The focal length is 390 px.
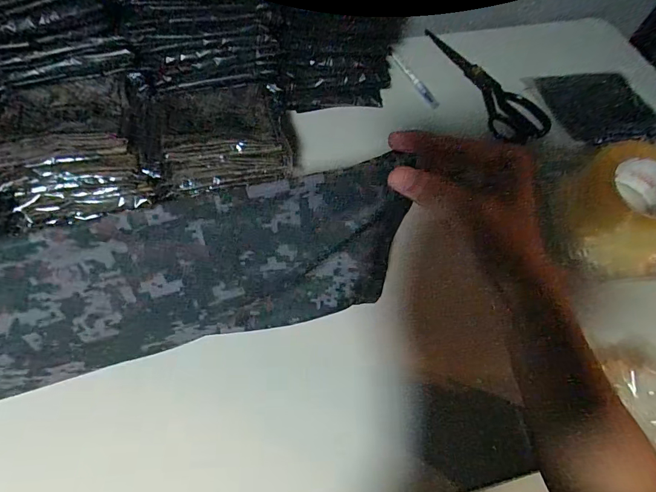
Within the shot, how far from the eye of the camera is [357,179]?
0.264m

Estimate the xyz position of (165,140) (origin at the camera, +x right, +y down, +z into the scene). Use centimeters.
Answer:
(-16.2, -10.5, 39.2)

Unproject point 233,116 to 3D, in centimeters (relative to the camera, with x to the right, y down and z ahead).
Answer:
(-10.3, -14.1, 42.8)

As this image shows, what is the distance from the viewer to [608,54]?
0.689m

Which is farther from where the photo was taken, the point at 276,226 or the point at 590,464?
the point at 590,464

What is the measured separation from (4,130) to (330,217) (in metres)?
0.335

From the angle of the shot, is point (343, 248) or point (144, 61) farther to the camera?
point (144, 61)

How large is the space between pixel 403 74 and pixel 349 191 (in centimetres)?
38.1

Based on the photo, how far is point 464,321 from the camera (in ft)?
1.523

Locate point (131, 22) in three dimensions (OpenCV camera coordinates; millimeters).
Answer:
(-196, -223, 391)

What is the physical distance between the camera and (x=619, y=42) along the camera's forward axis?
715 mm

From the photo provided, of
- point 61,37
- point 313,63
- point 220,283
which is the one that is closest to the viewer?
point 220,283

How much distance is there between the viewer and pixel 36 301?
0.819 ft

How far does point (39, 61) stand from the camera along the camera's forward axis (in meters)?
0.398

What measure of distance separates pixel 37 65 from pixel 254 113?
0.221 metres

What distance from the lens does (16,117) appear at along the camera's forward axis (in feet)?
1.261

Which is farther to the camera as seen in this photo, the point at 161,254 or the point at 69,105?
the point at 69,105

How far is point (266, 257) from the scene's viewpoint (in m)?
0.289

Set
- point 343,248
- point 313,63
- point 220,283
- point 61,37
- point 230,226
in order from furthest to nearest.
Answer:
point 313,63 → point 61,37 → point 343,248 → point 220,283 → point 230,226

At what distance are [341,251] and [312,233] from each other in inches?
2.12

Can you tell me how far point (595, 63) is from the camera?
0.665 meters

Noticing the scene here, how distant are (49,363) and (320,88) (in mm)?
411

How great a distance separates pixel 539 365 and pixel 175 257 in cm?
32.8
